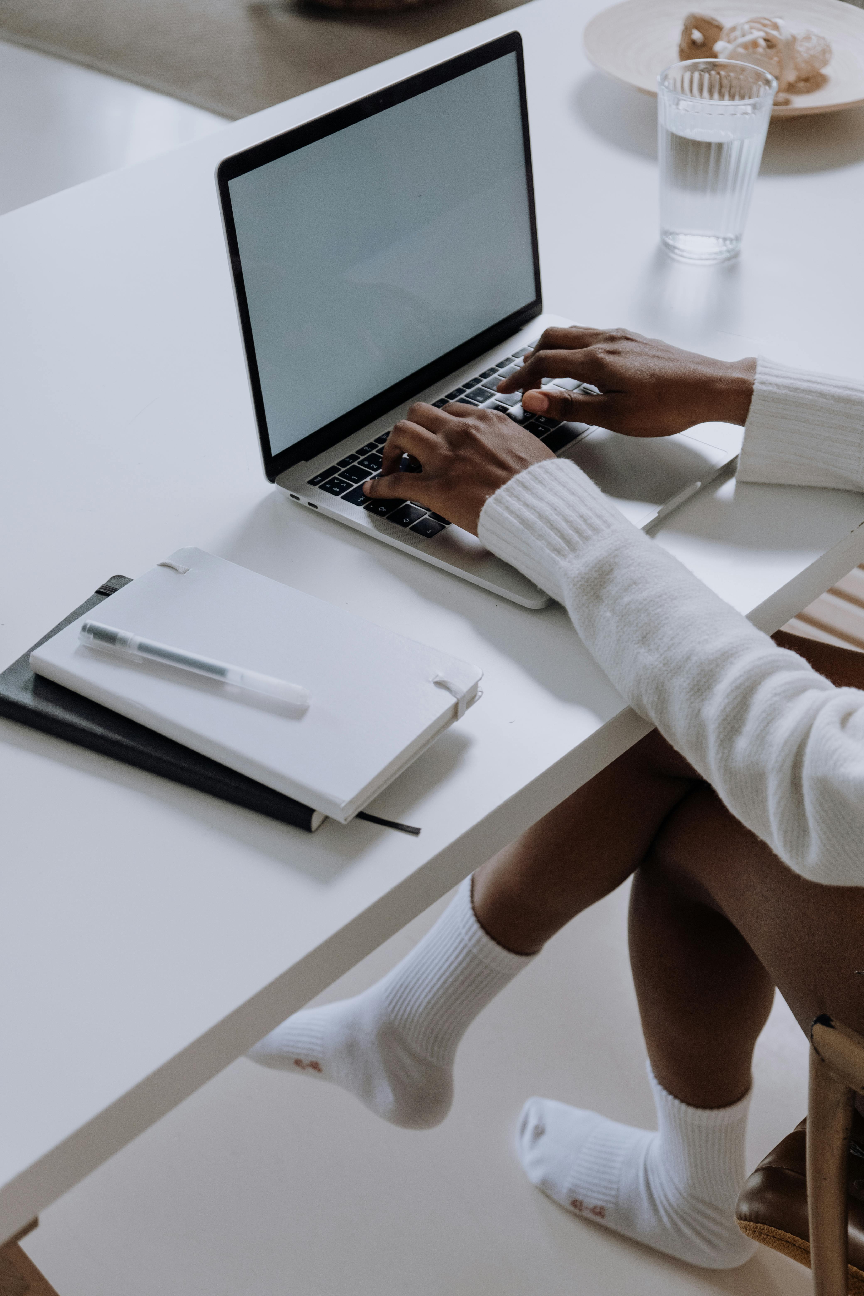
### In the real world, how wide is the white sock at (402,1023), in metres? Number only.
0.100

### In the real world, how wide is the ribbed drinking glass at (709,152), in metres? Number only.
0.073

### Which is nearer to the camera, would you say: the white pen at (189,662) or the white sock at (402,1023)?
white pen

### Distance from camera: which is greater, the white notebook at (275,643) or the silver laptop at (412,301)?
silver laptop

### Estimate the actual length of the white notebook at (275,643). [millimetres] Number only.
202

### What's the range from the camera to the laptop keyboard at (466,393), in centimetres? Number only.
115.8

